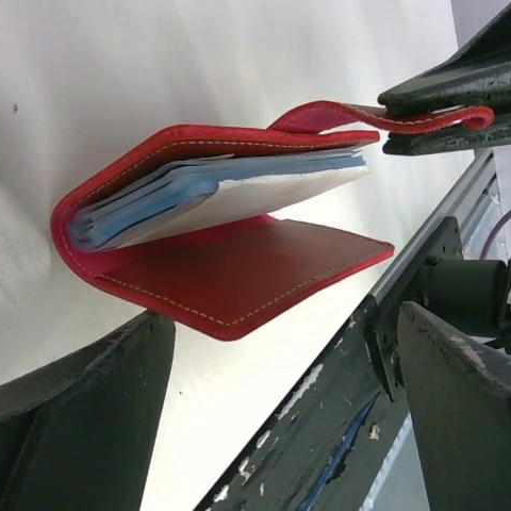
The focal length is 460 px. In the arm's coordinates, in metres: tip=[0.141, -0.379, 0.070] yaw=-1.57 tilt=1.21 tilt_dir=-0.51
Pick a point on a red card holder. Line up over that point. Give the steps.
Red card holder: at (221, 276)
Going straight down, the gripper lands at: (163, 310)
Gap right in the image ≈ -0.019 m (measured parallel to the ground, though from here the point appears right of the landing spot)
Gap up in the image ≈ 0.012 m
Image right, in the arm's axes = (cos(yaw), sin(yaw)) = (cos(-1.57), sin(-1.57)) = (0.001, -1.000)
Image up, in the arm's axes = (-sin(yaw), cos(yaw)) = (1.000, 0.001)
Move = gap right × image right + gap up × image up = -0.019 × (0.001, -1.000) + 0.012 × (1.000, 0.001) = (0.012, 0.019) m
New position = tip + move = (0.141, -0.379) + (0.012, 0.019) = (0.153, -0.360) m
Length of the move = √(0.012² + 0.019²) = 0.022 m
Lined up before moving (within 0.02 m)? 0.022 ≥ 0.02, so no
